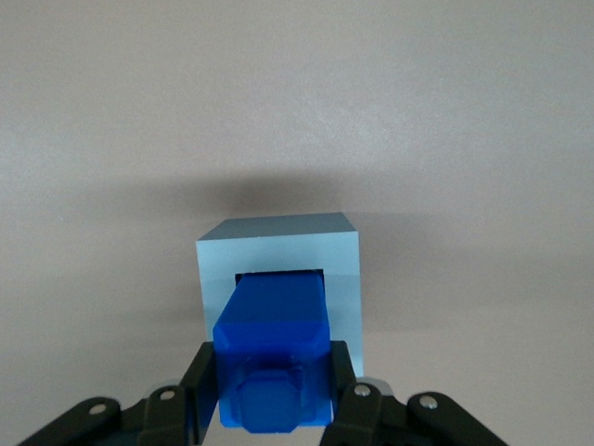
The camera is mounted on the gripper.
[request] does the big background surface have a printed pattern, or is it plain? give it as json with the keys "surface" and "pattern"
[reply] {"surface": "background", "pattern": "plain"}
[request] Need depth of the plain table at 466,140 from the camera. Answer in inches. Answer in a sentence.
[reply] The distance between the lens and the plain table at 466,140 is 10.6 in.
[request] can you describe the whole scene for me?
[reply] a black two-fingered gripper is holding a blue piece with bevelled edges at the opening of a light blue block. the block sits against a plain pale grey surface, with soft shadows around it. nothing else is around.
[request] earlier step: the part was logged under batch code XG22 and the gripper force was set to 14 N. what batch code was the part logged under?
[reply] batch code XG22
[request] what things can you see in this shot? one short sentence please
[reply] a light blue block with an opening, a darker blue piece, two black gripper fingers and a pale grey surface.
